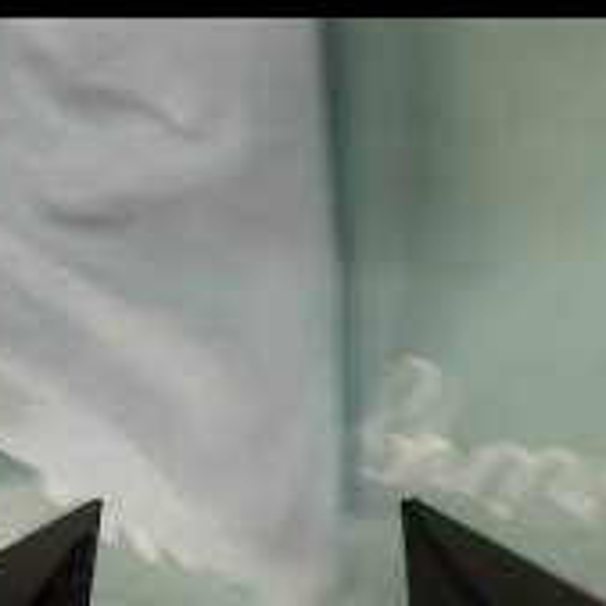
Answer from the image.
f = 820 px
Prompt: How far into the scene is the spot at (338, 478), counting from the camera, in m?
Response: The spot at (338, 478) sits about 0.241 m away.

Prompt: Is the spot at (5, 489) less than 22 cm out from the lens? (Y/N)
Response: N

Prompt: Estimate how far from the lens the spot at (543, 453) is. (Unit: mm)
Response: Depth: 204 mm.

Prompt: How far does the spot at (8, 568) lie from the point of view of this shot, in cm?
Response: Roughly 14.3 cm from the viewpoint.

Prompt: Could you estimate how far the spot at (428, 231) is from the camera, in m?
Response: About 0.188 m from the camera.

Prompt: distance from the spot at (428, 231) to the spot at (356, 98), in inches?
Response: Roughly 1.3 in in a straight line.

